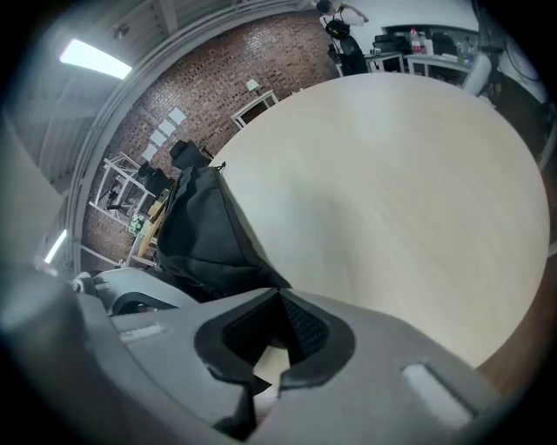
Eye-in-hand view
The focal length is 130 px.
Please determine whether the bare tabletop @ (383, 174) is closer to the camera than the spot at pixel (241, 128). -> Yes
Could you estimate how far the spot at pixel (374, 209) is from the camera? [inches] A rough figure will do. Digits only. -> 4
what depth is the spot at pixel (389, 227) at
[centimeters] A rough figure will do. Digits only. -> 10
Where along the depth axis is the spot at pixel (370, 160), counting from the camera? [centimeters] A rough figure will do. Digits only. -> 14
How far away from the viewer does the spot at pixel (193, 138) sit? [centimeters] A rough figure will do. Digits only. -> 202
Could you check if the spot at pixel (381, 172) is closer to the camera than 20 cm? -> Yes
